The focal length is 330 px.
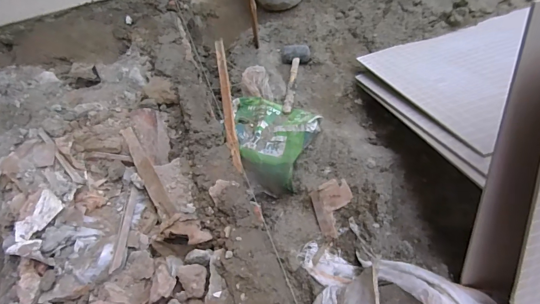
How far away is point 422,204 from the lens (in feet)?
2.718

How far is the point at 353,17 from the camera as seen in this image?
1167 mm

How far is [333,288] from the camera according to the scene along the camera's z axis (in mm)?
745

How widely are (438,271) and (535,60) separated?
0.446 m

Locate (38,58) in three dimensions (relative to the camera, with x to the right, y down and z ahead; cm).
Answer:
(-73.6, -29.7, 106.1)

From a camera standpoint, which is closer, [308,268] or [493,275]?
[493,275]

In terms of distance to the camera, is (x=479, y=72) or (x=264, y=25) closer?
(x=479, y=72)

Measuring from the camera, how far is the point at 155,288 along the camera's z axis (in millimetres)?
693

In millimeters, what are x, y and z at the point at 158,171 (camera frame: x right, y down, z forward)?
(-293, 52, 876)

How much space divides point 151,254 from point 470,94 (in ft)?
2.624

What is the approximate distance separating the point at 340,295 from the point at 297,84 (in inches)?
25.86

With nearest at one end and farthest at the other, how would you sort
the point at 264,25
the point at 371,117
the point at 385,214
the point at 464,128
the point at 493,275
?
1. the point at 493,275
2. the point at 464,128
3. the point at 385,214
4. the point at 371,117
5. the point at 264,25

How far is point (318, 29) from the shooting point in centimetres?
119.8

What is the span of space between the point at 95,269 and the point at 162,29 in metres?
0.750

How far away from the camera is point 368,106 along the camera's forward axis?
1.036m

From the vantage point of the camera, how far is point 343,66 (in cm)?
114.3

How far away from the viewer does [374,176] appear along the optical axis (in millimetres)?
829

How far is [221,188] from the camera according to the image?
796 mm

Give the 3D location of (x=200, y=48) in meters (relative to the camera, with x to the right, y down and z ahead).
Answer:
(-0.257, -0.385, 1.245)

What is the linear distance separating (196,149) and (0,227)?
0.481 meters

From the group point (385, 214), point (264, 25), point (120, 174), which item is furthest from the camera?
point (264, 25)

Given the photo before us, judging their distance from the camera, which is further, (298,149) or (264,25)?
(264,25)

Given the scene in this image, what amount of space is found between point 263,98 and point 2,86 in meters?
0.764
